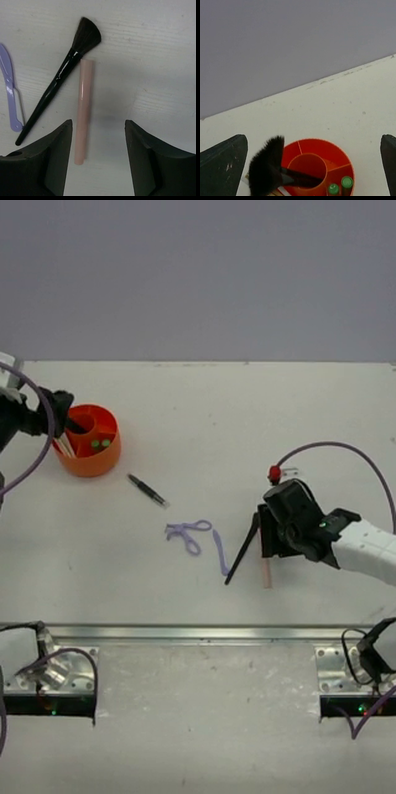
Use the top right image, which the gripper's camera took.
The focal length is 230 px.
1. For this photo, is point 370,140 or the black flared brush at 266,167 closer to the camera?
The black flared brush at 266,167.
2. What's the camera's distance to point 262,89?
Approx. 62cm.
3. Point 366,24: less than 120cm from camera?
Yes.
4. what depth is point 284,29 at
Approx. 53cm.
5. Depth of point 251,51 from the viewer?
Approx. 54cm.
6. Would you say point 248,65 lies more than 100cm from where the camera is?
No.
